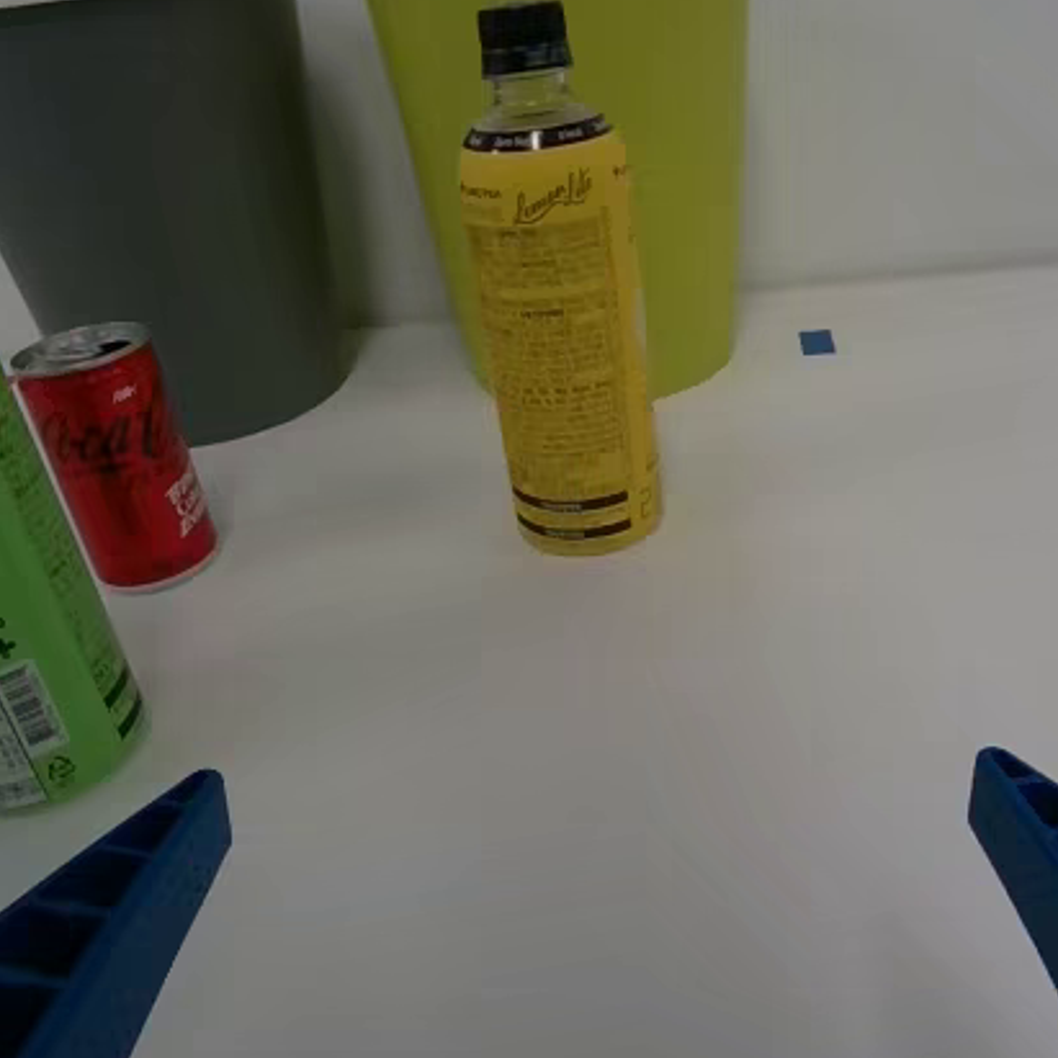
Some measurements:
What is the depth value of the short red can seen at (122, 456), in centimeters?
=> I'd estimate 40.0 centimeters.
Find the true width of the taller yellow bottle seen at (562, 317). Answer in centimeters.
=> Looks like 6.2 centimeters.
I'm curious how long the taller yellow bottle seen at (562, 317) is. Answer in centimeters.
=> Probably 19.5 centimeters.
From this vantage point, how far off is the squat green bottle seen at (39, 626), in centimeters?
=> Somewhere near 29.8 centimeters.
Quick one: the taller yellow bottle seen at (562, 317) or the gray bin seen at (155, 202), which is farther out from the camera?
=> The gray bin sits farther back.
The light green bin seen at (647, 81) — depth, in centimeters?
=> It's roughly 45.8 centimeters from the lens.
